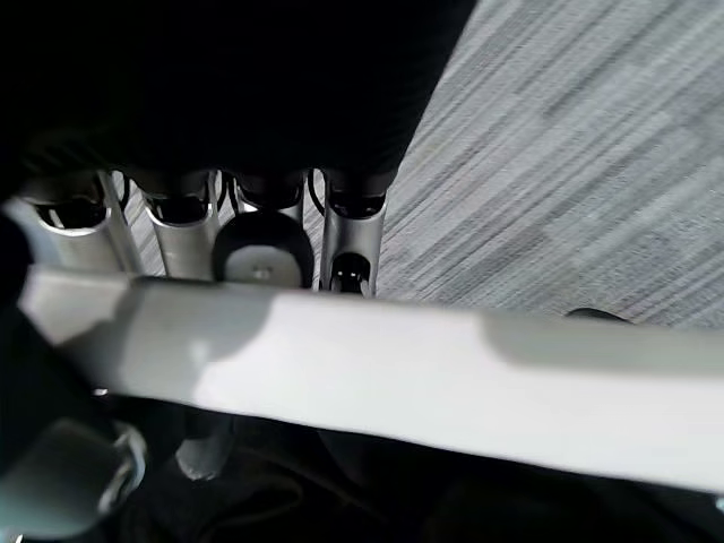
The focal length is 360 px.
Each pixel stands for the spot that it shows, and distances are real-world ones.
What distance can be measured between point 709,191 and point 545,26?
34.5 cm

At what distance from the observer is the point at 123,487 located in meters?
0.069

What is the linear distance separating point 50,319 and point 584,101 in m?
0.683

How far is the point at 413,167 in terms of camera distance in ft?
2.434

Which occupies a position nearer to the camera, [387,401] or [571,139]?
[387,401]

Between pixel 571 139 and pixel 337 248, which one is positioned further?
pixel 571 139

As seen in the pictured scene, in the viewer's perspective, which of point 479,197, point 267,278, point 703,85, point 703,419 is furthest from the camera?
point 479,197

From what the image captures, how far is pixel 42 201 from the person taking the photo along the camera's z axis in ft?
0.254

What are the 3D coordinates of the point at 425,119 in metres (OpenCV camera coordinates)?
(0.162, -0.338, 0.715)

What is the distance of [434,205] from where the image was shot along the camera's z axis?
0.710m

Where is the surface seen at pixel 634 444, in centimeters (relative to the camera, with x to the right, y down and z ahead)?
(5.3, 2.8, 6.5)

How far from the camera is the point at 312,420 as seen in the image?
6.9 centimetres

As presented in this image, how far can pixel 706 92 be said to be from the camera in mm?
440

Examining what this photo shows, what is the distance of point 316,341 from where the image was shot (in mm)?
70

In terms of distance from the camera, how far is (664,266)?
47.9 cm

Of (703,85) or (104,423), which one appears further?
(703,85)

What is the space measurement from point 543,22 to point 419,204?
1.121 feet

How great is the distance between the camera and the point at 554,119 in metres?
0.561

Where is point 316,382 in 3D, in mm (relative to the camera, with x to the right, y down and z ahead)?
(-5, 18, 69)

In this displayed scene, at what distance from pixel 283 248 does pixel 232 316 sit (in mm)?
27

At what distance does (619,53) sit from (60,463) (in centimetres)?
71.8

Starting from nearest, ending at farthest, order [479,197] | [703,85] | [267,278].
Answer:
[267,278] → [703,85] → [479,197]
